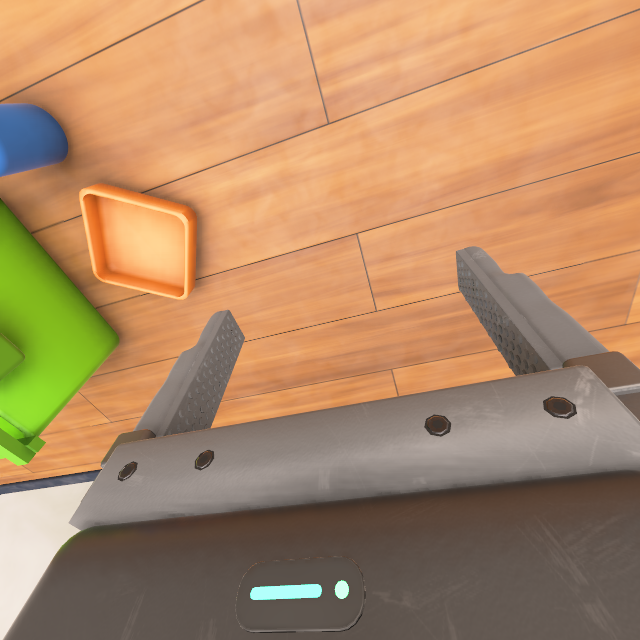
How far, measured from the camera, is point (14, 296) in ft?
1.196

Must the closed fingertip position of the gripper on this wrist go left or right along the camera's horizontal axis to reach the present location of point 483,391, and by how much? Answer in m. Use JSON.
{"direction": "right", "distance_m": 0.023}

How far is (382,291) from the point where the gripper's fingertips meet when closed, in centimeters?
28.8

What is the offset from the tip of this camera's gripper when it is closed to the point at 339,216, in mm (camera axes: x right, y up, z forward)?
(14, 113, 219)

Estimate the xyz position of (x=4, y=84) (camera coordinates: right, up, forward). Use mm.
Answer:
(-315, 235, 311)

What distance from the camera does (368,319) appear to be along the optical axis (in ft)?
1.503

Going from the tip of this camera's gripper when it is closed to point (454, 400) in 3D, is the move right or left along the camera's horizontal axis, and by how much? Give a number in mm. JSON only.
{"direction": "right", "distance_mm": 17}

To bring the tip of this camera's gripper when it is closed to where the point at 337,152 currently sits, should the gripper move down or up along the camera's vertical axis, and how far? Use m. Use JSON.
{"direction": "up", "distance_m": 0.169}

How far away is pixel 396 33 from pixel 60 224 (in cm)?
43.4

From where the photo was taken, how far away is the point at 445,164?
336mm

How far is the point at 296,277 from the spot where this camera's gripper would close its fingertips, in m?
0.276

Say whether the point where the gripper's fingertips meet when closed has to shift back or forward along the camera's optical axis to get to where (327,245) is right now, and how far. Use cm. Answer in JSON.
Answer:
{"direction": "forward", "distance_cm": 24.1}

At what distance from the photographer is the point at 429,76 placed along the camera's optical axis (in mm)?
294

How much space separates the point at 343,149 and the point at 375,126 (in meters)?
0.038

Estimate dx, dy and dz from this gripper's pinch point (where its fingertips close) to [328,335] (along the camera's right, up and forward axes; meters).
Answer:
(0.004, -0.034, 0.325)

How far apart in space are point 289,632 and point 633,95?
0.469 m

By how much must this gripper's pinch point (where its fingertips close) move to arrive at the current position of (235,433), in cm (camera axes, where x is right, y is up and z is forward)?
(-2.9, -3.7, -8.1)

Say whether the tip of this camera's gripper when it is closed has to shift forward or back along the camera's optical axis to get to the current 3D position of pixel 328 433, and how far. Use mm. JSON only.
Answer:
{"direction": "back", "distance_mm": 89}

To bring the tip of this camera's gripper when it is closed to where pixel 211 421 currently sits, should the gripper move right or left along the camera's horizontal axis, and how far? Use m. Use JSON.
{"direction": "left", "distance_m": 0.053}

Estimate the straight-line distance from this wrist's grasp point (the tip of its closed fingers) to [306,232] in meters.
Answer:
0.253
